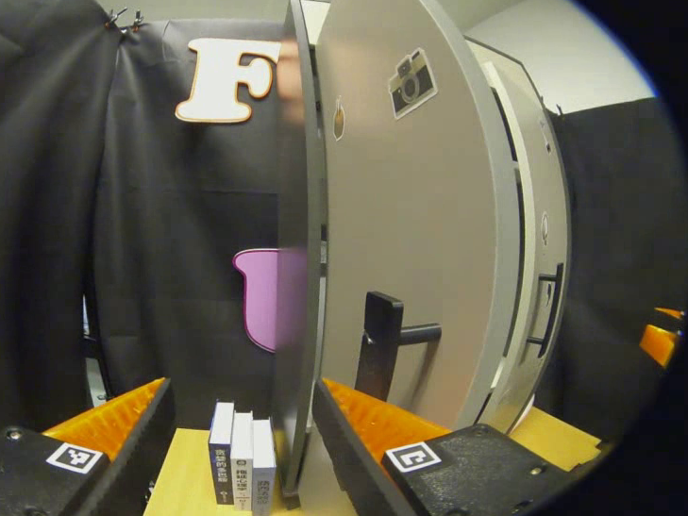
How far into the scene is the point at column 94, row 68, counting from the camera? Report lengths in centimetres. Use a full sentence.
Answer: Seen from the camera, the point at column 94, row 68 lies at a depth of 36.1 cm.
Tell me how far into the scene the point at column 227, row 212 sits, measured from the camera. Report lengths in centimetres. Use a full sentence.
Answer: The estimated depth of the point at column 227, row 212 from the camera is 61.7 cm.
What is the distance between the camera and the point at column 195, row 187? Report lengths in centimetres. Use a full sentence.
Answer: Seen from the camera, the point at column 195, row 187 lies at a depth of 58.5 cm.
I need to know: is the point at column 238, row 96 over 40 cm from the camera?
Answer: yes
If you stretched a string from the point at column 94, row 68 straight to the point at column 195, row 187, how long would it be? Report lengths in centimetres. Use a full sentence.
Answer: The distance from the point at column 94, row 68 to the point at column 195, row 187 is 42.3 cm.
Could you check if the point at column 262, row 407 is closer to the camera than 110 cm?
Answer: yes
